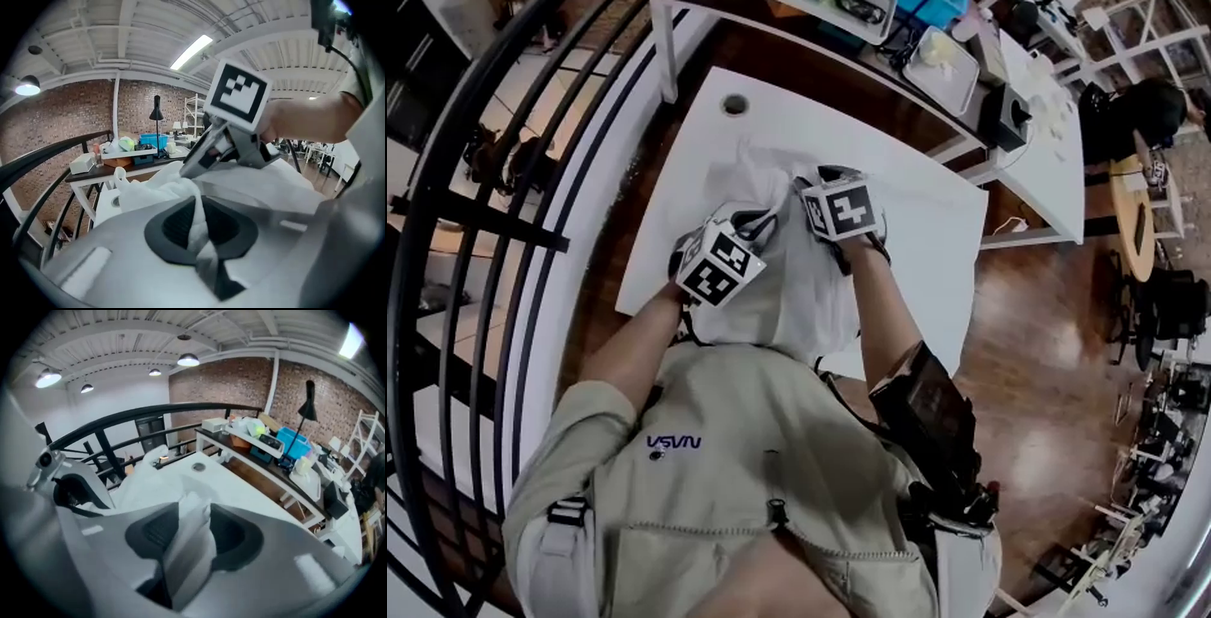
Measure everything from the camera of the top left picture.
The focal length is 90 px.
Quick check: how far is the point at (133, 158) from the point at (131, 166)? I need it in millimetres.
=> ~60 millimetres
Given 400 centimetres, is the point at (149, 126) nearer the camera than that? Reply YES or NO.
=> YES
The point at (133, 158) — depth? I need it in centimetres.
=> ~56.9 centimetres
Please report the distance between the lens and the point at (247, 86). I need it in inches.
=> ~3.6 inches
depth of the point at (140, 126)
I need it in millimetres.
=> ~2334 millimetres
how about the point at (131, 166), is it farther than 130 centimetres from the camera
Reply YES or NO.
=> NO
